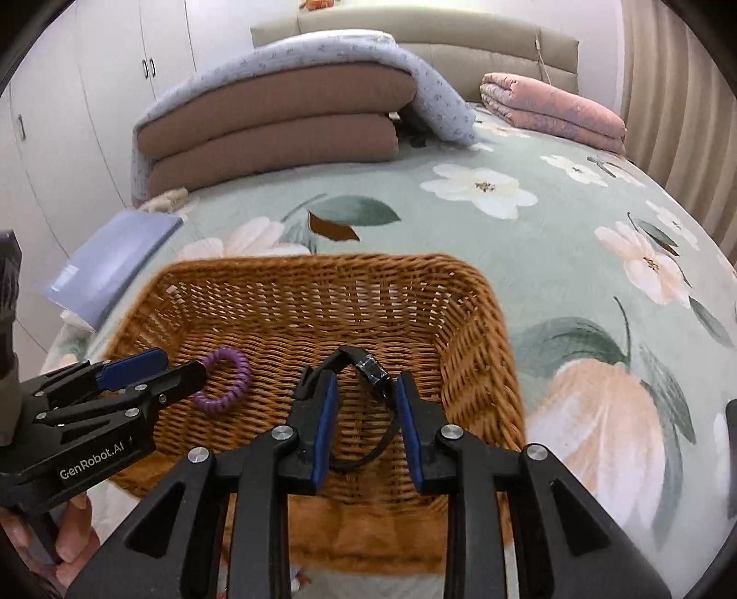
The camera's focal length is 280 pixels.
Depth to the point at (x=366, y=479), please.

I'd estimate 14.7 centimetres.

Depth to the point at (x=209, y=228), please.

I'd estimate 38.0 centimetres.

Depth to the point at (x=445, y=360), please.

I'd estimate 18.7 centimetres.

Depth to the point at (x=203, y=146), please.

I'd estimate 45.2 centimetres.

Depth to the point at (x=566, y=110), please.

I'd estimate 67.0 centimetres.

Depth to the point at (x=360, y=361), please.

I'd estimate 14.6 centimetres.

